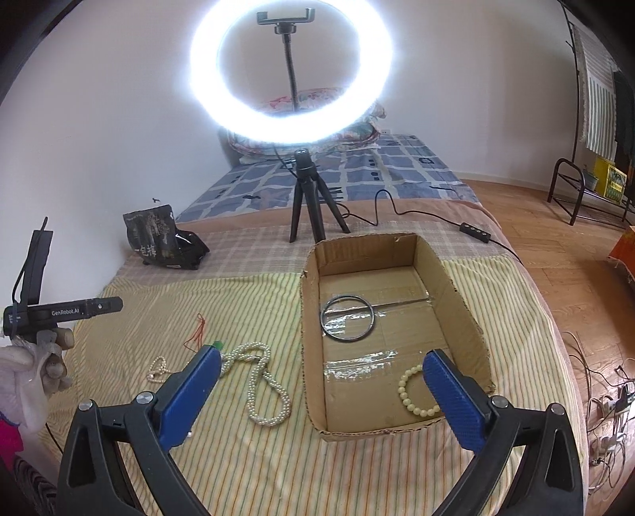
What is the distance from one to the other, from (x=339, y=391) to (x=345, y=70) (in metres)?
1.61

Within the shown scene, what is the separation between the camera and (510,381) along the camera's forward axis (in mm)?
206

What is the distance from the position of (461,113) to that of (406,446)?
5.829 ft

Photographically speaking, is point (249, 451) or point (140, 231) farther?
point (140, 231)

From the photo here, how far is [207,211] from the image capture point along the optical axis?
73.7 cm

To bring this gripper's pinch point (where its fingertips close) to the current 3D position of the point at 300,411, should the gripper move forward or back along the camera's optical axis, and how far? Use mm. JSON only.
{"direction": "forward", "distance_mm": 109}

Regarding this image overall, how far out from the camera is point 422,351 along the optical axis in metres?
0.26

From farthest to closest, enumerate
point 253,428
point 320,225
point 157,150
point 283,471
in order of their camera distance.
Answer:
point 157,150 > point 320,225 > point 253,428 > point 283,471

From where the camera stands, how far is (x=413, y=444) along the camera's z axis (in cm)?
19.0

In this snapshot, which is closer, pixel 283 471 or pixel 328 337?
pixel 283 471

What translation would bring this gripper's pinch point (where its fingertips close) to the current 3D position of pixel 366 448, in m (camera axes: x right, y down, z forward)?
(0.046, 0.135, 0.068)

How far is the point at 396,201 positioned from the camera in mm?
559

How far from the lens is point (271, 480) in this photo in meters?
0.18

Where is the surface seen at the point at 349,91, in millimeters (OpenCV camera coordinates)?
(39, -243, 253)

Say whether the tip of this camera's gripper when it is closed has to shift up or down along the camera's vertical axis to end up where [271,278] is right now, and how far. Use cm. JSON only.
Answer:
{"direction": "up", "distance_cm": 3.3}

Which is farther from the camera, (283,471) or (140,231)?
(140,231)

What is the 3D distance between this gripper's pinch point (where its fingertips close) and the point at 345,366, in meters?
0.16

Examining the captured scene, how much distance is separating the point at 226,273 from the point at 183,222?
427 millimetres

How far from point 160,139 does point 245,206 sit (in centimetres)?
45.4

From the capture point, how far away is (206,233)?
57.8 centimetres

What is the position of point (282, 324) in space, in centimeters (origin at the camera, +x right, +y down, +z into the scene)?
(-5.1, 6.7, 33.3)

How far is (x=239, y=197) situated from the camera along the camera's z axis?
760mm

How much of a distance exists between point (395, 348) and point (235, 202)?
2.185 feet

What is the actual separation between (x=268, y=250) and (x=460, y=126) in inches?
62.52

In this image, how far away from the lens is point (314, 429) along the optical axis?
0.721 feet

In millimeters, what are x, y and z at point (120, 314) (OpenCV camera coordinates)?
(-424, 82, 388)

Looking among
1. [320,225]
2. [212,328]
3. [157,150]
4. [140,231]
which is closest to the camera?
[212,328]
